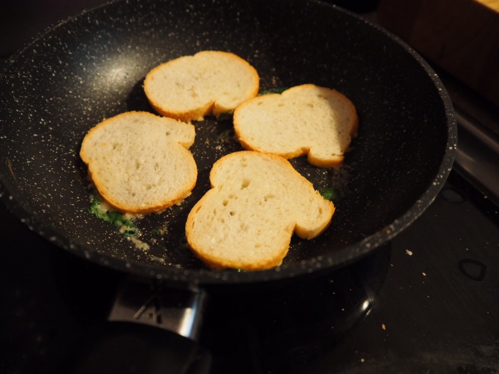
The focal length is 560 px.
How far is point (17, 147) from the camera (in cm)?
32.5
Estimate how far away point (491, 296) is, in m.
0.307
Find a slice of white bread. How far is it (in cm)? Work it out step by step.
Pixel: (254, 212)
Edge pixels: (187, 239), (313, 188)
Span in pixels = sqrt((313 - 187)^2 + (239 - 188)^2) = 136 px
True span: about 7.8 cm
Distance from the camera = focal length * true span / span in pixels = 560 * 7.8 / 136 = 32.1 cm
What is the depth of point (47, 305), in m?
0.298
